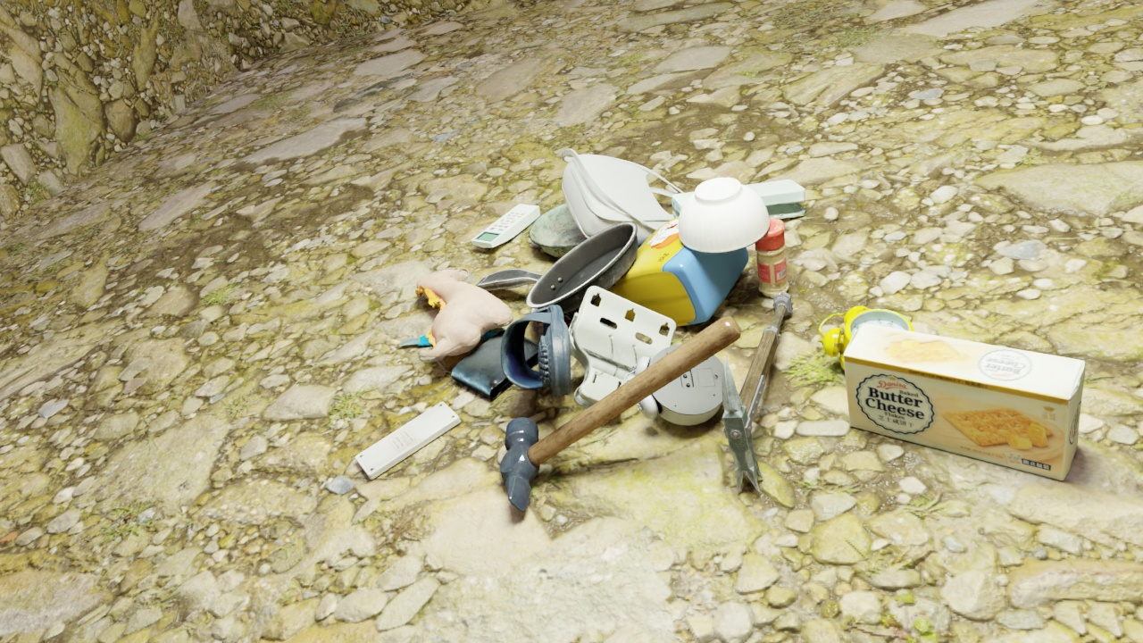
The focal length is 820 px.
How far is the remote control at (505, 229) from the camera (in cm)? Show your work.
Edge pixels: (480, 248), (536, 205)
Real size across the view ≈ 12.7 cm
Size in pixels = √((536 - 480)² + (248 - 205)²) = 71 px
Distance = focal length × real size / size in pixels = 820 × 12.7 / 71 = 146.7 cm
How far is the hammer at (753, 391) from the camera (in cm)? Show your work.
Edge pixels: (778, 293), (740, 489)
Real size across the view ≈ 23.1 cm
Size in pixels = √((778 - 740)² + (489 - 293)²) = 200 px
Distance = focal length × real size / size in pixels = 820 × 23.1 / 200 = 94.7 cm
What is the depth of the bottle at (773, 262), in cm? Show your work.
Edge pixels: (770, 218), (775, 296)
Real size across the view ≈ 10.4 cm
Size in pixels = √((775 - 770)² + (296 - 218)²) = 78 px
Distance = focal length × real size / size in pixels = 820 × 10.4 / 78 = 109.3 cm
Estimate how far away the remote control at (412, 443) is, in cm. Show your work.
Edge pixels: (361, 469), (453, 410)
Real size across the view ≈ 14.2 cm
Size in pixels = √((453 - 361)² + (469 - 410)²) = 109 px
Distance = focal length × real size / size in pixels = 820 × 14.2 / 109 = 106.8 cm
